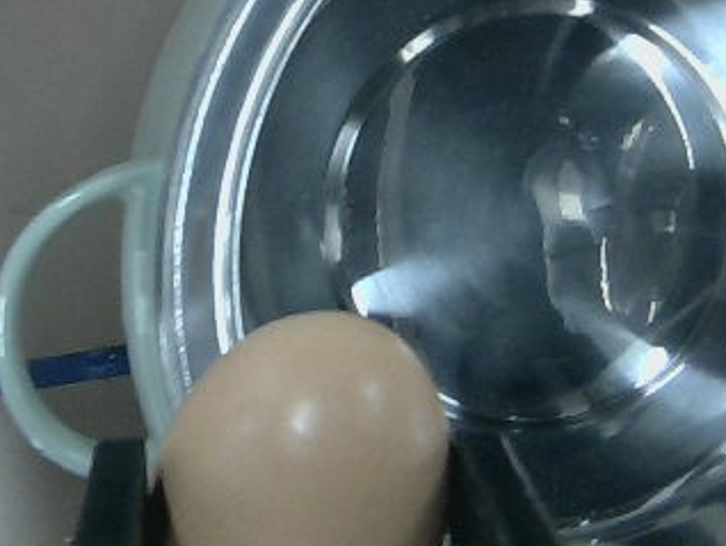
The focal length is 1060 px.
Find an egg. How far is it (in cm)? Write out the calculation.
Location: (302, 467)
Edge pixels: (163, 490), (444, 490)
Apparent span = 444 − 163 = 281 px
True span ≈ 3.9 cm
Distance from the camera = focal length × true span ÷ apparent span = 1060 × 3.9 ÷ 281 = 14.7 cm
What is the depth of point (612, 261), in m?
0.33
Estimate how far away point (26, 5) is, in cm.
35.2
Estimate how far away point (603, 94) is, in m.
0.33
